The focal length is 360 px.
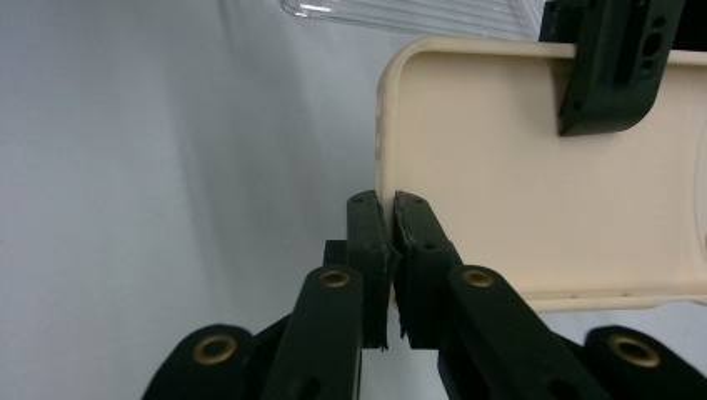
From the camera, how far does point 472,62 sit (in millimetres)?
97

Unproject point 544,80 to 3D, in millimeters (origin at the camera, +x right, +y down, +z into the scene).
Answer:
(60, -37, 112)

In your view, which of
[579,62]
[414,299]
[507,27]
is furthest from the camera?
[507,27]

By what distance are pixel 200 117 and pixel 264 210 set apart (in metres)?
0.053

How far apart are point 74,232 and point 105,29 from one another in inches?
3.77

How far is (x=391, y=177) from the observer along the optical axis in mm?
97

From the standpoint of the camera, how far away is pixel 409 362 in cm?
16.9

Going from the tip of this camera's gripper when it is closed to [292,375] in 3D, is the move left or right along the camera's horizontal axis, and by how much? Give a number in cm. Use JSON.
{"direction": "left", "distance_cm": 1.7}

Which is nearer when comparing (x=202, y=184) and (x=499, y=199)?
(x=499, y=199)

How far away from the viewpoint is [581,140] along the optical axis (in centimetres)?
11.7

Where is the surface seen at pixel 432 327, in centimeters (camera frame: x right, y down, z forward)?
(1.7, 2.7, 7.7)

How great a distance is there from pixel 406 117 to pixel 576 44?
6.5 cm

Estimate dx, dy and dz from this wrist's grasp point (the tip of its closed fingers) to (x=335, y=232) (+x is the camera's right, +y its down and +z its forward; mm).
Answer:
(-17, 10, 64)

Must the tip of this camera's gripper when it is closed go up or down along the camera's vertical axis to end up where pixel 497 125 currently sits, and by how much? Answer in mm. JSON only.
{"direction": "up", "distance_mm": 30}

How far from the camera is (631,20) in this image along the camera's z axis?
0.312ft

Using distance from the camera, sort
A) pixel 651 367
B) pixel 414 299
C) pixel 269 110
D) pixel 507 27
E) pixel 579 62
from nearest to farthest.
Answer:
pixel 651 367 < pixel 414 299 < pixel 579 62 < pixel 269 110 < pixel 507 27

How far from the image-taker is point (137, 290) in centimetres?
13.5

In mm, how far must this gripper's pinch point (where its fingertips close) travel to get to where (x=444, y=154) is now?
29

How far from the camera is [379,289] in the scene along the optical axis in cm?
7.5

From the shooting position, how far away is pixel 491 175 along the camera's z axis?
0.384ft

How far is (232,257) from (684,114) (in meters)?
0.172

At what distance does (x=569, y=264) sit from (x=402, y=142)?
0.077 metres

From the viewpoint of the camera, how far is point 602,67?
99mm

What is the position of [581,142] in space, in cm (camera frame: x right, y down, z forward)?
(7.4, -1.9, 11.7)

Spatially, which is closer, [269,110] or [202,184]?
[202,184]

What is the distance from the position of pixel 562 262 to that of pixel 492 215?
0.031 m

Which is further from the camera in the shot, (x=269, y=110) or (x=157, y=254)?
(x=269, y=110)
